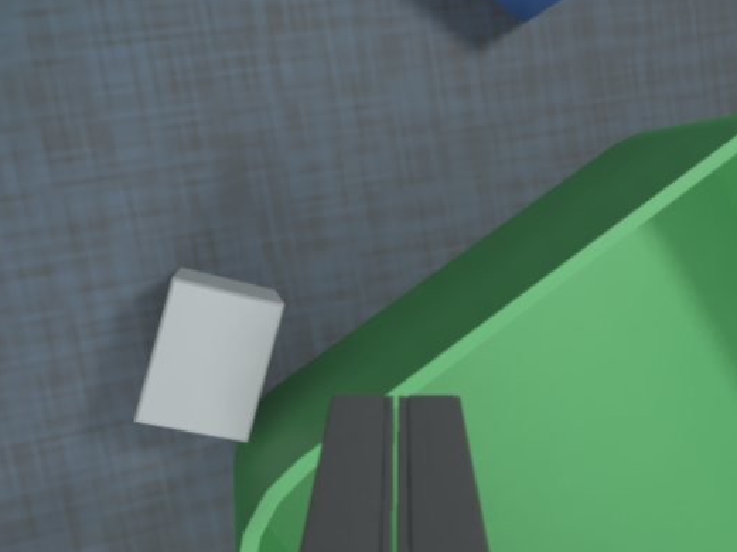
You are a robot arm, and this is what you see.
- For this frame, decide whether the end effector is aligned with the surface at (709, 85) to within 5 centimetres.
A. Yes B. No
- B. No
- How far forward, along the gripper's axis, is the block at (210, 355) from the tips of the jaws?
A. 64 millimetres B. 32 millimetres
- A. 64 millimetres
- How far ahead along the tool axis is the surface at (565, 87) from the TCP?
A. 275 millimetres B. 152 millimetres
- B. 152 millimetres
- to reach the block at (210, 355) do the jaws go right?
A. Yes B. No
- B. No
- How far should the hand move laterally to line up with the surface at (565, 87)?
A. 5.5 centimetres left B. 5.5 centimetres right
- B. 5.5 centimetres right
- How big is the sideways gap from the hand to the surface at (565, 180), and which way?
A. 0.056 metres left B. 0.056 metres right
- B. 0.056 metres right
